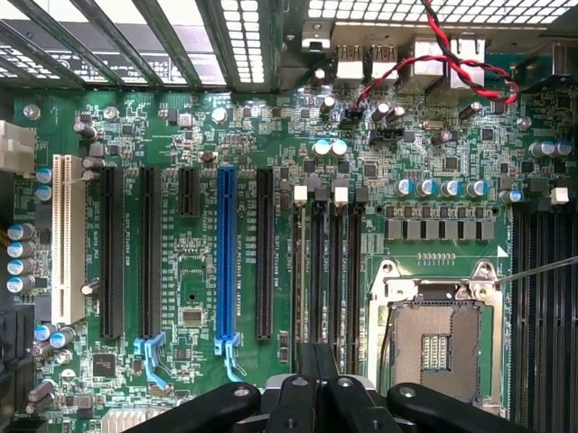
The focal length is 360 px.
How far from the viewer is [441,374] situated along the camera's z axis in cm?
19.9

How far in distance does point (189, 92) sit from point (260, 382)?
16.6 centimetres

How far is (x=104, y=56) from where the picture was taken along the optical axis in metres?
0.179

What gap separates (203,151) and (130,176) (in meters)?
0.042

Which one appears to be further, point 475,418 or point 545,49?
point 545,49

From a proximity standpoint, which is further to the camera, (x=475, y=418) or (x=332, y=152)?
(x=332, y=152)

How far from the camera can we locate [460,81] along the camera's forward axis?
170 millimetres

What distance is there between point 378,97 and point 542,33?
80 millimetres

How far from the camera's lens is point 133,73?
0.180 metres

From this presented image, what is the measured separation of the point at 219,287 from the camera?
0.187m

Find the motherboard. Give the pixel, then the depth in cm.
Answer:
(181, 144), 19.5 cm

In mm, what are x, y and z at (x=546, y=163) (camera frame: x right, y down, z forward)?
(149, -33, 202)

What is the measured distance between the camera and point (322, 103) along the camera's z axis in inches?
7.45

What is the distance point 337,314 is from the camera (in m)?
0.197

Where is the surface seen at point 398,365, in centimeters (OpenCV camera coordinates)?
(6.2, 8.1, 19.8)

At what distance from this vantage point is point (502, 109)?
0.655 ft

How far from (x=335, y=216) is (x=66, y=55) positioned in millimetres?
171

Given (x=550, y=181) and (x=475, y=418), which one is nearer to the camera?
(x=475, y=418)
